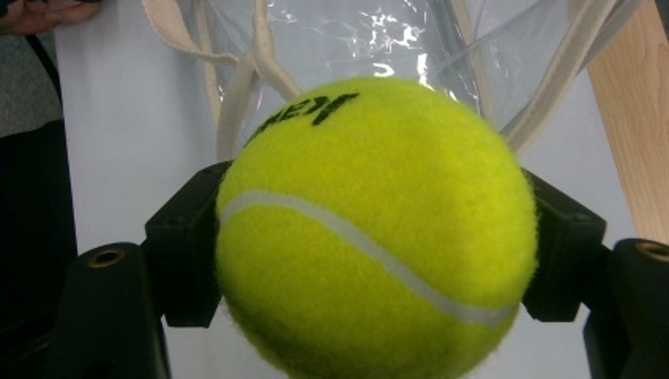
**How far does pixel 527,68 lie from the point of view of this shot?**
Roughly 319 millimeters from the viewpoint.

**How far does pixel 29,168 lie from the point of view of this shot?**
Roughly 427 millimeters from the viewpoint.

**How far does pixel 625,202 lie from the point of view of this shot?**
Roughly 306 millimeters from the viewpoint.

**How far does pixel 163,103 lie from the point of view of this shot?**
Roughly 327 millimeters from the viewpoint.

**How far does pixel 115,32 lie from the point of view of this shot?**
Roughly 339 millimeters from the viewpoint.

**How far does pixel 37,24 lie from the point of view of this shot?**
Roughly 317 millimeters from the viewpoint.

